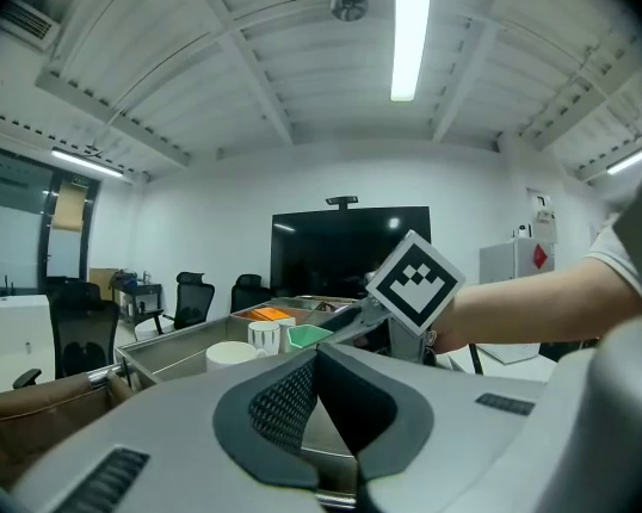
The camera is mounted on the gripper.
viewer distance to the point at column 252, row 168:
81.7 inches.
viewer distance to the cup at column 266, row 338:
14.3 inches.
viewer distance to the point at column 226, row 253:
80.3 inches.
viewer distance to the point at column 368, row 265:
48.8 inches.
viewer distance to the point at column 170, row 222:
90.4 inches.
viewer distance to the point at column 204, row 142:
79.2 inches.
